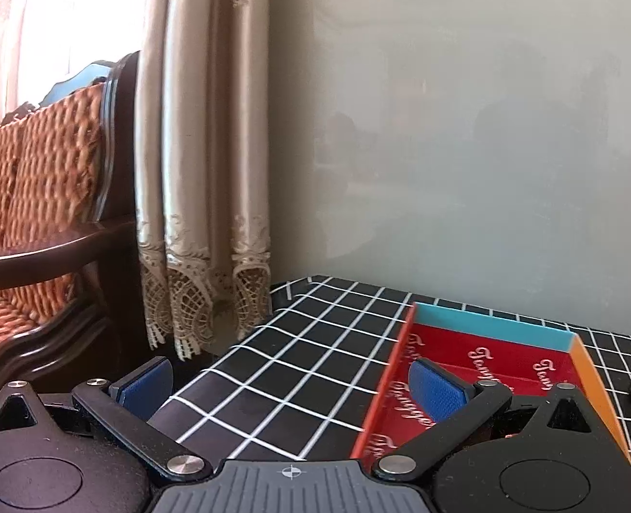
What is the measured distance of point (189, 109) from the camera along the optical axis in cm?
44.3

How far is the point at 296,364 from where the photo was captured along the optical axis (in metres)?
0.318

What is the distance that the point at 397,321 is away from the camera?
1.336 feet

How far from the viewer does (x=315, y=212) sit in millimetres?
568

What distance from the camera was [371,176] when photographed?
51.8 centimetres

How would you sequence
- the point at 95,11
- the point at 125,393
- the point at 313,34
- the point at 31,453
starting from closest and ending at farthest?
the point at 31,453 → the point at 125,393 → the point at 313,34 → the point at 95,11

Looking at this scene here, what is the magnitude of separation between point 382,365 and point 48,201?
27.78 inches

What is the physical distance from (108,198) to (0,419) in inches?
22.93

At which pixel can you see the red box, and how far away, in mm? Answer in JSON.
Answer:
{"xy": [495, 360], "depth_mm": 300}

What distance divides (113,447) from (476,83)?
52.8 cm

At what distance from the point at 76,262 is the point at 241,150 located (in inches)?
11.74

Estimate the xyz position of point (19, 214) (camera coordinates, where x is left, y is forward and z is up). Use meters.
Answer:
(0.731, 0.673, 0.117)

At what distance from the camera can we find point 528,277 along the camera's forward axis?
451mm

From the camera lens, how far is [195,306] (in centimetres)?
51.0

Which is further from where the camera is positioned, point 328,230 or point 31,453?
point 328,230

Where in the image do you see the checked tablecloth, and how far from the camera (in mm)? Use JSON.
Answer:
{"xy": [302, 374], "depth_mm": 304}

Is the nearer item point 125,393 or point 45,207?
point 125,393

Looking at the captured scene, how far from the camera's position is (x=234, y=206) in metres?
0.530

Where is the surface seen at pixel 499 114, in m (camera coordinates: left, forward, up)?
(-0.252, 0.420, 0.194)
